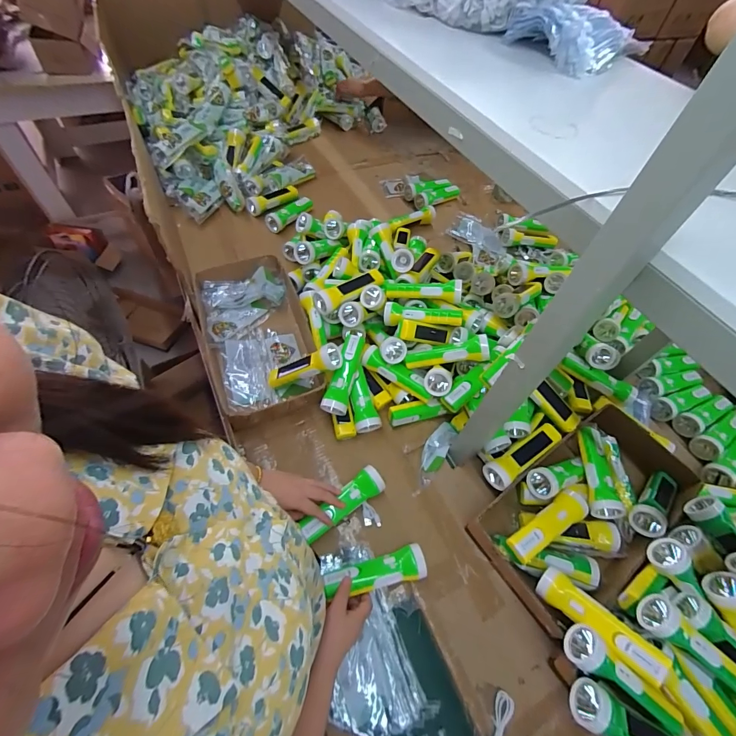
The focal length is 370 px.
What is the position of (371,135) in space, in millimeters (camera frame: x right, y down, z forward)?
(14, -1003, 1588)

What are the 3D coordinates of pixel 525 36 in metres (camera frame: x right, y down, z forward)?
(0.264, -0.556, 0.619)

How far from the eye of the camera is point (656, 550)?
61.2cm

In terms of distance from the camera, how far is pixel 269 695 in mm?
242

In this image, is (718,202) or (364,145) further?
(364,145)

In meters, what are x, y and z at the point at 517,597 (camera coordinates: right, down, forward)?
(0.266, 0.409, 0.657)

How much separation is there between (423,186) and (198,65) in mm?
879

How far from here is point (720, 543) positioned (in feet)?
2.087

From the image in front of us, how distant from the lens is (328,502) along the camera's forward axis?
658 mm

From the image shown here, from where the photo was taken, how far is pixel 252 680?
23.6 centimetres

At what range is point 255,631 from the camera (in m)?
0.257

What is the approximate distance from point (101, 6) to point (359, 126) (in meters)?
1.080

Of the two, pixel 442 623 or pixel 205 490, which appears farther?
pixel 442 623

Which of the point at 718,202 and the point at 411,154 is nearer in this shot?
the point at 718,202

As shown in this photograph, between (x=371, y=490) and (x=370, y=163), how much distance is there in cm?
127.4

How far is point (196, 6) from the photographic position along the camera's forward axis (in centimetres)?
149.2

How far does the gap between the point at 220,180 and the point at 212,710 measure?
1335 mm

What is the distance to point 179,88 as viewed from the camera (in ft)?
4.072

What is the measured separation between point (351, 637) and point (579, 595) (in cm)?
36.1

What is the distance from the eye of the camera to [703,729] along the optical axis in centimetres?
51.8

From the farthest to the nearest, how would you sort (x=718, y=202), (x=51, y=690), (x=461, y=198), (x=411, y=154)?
1. (x=411, y=154)
2. (x=461, y=198)
3. (x=718, y=202)
4. (x=51, y=690)

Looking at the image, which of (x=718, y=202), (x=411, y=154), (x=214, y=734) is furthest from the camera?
(x=411, y=154)

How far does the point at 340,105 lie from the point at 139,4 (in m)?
0.852
